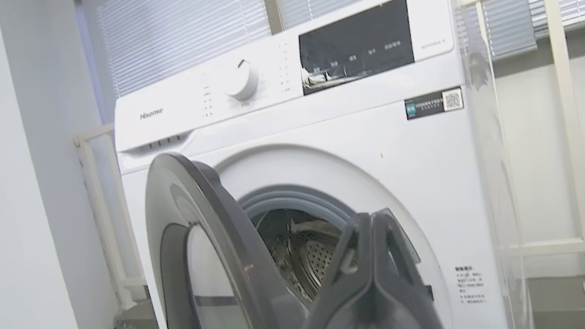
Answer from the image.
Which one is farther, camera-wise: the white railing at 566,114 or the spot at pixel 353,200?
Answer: the white railing at 566,114
